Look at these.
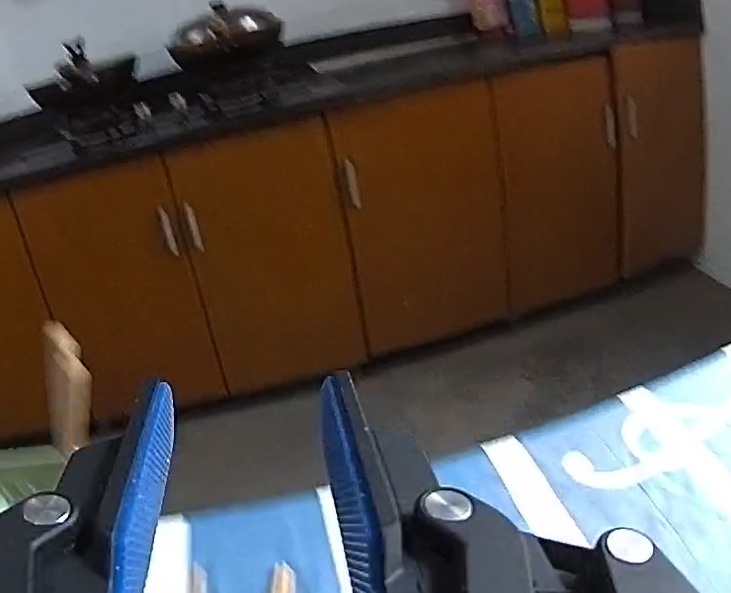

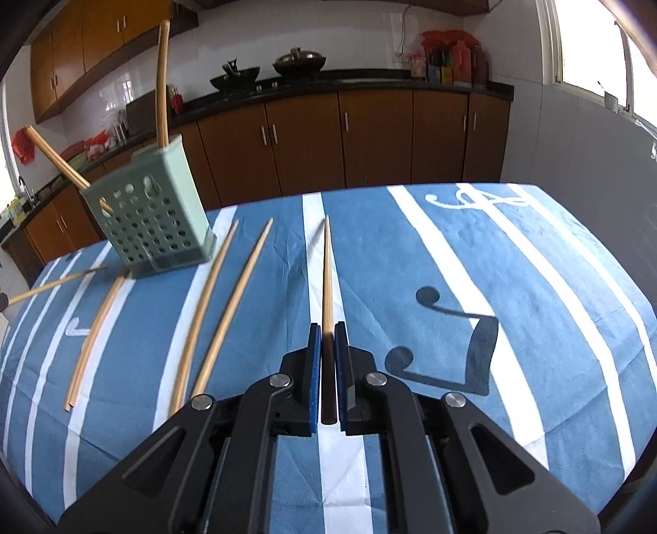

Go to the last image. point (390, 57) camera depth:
1.4 m
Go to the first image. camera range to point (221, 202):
1.4 m
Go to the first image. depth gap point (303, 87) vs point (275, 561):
1.1 m
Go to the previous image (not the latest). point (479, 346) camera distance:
1.7 m
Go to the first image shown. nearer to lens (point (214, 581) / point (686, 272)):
point (214, 581)
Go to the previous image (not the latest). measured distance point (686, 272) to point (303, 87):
1.4 m
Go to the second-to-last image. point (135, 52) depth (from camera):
1.7 m
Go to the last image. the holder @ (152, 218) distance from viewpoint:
0.2 m
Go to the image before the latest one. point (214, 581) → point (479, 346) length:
1.4 m
